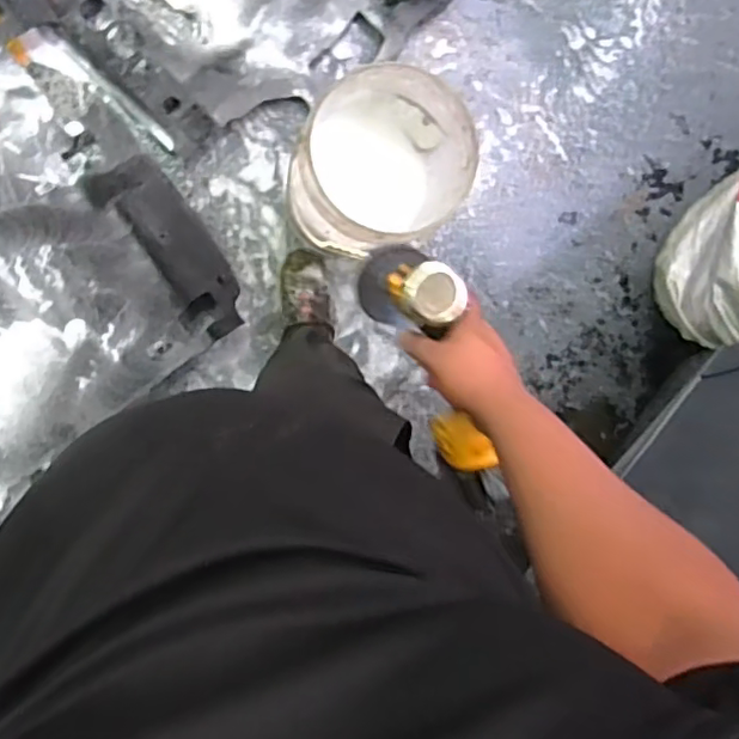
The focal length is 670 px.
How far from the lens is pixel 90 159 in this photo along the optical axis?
1245 millimetres

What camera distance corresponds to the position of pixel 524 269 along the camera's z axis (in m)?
1.561

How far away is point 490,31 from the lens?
1.512 metres

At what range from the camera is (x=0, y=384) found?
1.246m

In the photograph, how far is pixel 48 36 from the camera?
1232 mm

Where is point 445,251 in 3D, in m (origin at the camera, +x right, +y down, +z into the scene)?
(0.160, -0.273, 1.520)

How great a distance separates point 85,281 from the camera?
4.122 ft

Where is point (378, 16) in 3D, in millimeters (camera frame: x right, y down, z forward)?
(15, -777, 1410)

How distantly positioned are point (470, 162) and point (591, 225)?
1.767 ft

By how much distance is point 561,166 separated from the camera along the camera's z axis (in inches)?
61.98

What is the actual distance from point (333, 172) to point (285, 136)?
15.9 cm

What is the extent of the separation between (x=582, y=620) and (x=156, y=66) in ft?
4.186

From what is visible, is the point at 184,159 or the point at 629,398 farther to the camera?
the point at 629,398

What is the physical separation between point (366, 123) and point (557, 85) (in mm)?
536

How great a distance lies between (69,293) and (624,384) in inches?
48.79

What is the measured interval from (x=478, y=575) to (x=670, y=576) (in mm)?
172

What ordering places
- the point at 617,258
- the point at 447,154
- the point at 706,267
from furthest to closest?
1. the point at 617,258
2. the point at 706,267
3. the point at 447,154

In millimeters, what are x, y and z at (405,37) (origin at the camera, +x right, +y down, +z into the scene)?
(75, -737, 1435)

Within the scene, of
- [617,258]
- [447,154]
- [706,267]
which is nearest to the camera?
[447,154]

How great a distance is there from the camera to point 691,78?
1636mm

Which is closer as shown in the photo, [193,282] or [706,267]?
[193,282]

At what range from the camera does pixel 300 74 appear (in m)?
1.380

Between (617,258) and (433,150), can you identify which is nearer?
(433,150)
